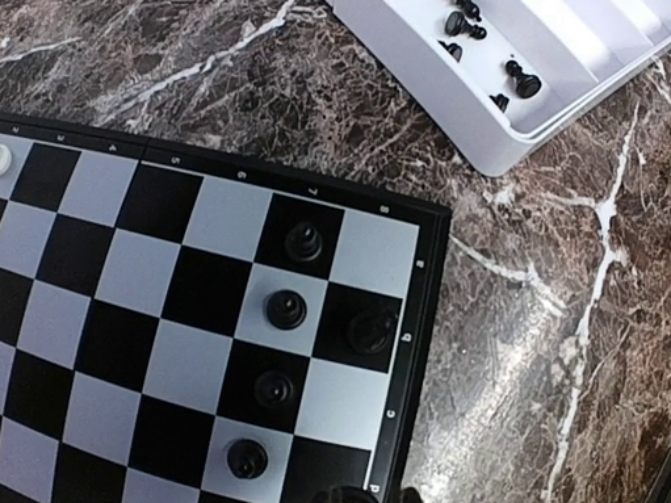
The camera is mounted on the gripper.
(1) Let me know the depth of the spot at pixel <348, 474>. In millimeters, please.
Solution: 162 mm
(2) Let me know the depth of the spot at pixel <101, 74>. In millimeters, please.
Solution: 217 mm
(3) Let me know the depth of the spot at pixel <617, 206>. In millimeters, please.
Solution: 226 mm
